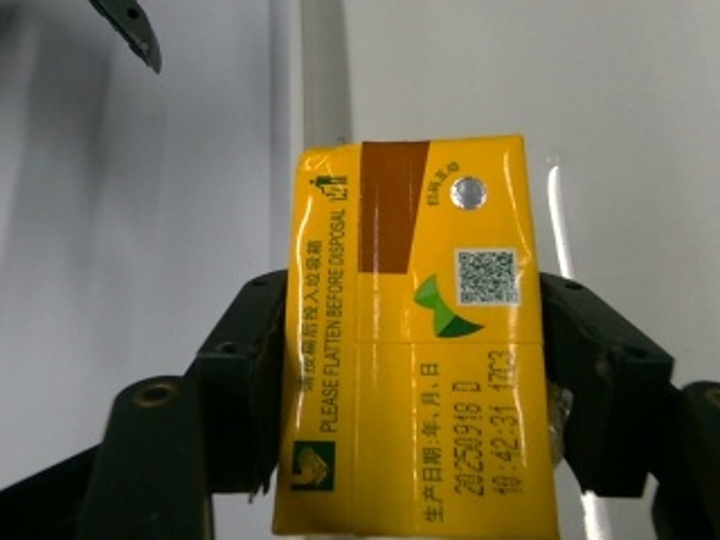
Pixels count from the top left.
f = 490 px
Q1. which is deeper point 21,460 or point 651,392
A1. Point 21,460

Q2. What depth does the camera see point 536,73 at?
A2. 9 inches

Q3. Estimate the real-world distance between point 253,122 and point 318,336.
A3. 7 inches

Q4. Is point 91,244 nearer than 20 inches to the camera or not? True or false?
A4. True

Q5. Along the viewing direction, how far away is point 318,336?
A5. 3 inches

